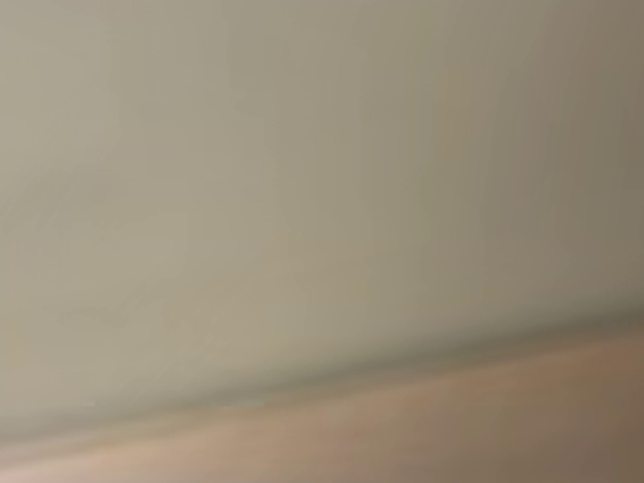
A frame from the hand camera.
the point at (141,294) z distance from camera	523 mm
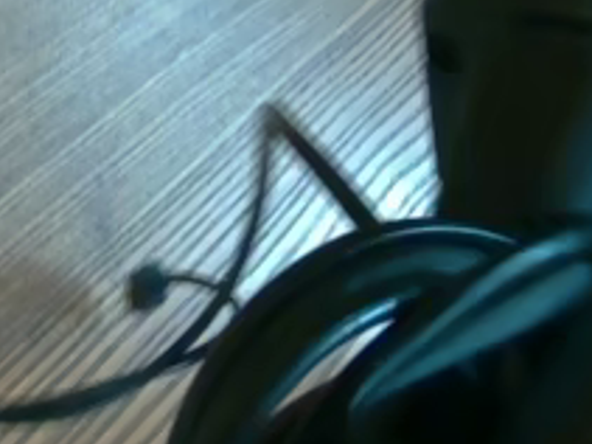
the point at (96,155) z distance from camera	319 mm
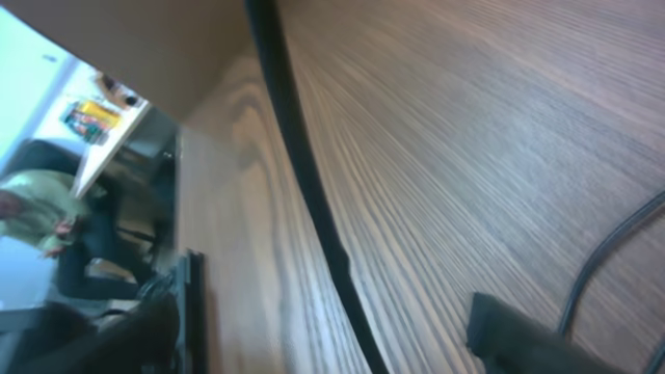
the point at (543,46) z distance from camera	223 mm
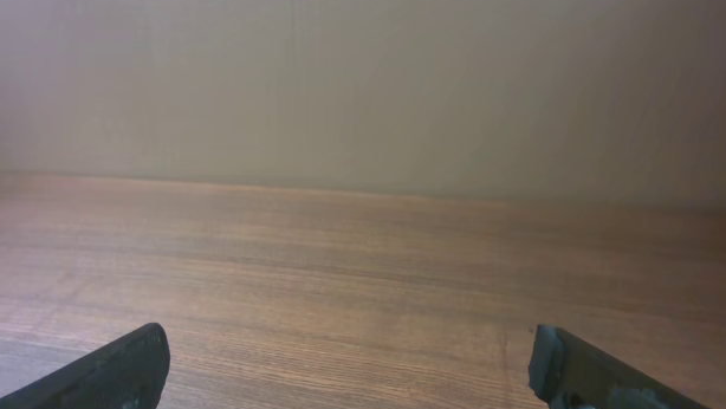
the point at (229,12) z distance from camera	565 mm
